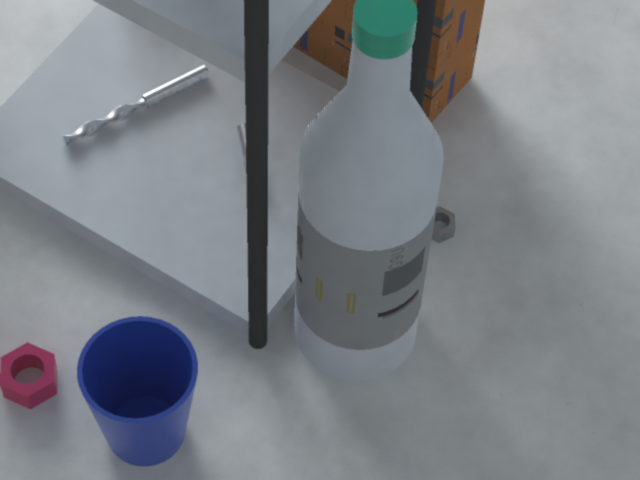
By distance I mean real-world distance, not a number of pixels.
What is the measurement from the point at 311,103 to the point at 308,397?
0.689 feet

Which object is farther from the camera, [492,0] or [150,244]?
[492,0]

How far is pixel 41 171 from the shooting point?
1.070 metres

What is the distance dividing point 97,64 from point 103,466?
0.943 feet

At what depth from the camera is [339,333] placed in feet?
3.178

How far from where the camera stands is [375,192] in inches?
33.49

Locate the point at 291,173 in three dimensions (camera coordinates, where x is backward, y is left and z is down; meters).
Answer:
(-1.075, 0.018, -0.043)

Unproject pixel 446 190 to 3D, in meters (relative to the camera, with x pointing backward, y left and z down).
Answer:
(-1.092, -0.083, -0.032)

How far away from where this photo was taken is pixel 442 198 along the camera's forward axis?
1.089 m

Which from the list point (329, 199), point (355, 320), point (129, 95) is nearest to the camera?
point (329, 199)

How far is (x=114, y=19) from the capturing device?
1139mm

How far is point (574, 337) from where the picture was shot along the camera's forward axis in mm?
1036

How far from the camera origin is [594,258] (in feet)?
3.502

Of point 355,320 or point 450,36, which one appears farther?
point 450,36

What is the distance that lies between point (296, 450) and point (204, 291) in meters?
0.115

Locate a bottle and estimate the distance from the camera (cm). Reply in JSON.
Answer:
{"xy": [366, 206], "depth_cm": 85.6}

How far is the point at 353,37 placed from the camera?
79.1cm

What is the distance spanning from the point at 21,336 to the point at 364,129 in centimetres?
30.5
